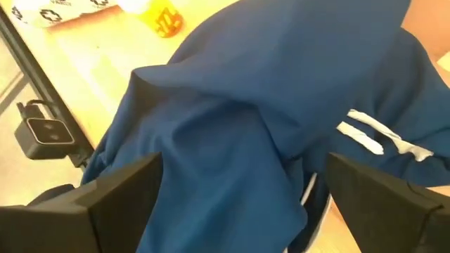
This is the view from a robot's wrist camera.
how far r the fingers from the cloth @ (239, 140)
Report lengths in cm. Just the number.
2.5
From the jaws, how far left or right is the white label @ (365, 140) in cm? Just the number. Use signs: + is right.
+8.7
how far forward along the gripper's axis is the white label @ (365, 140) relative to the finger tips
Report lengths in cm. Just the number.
4.7
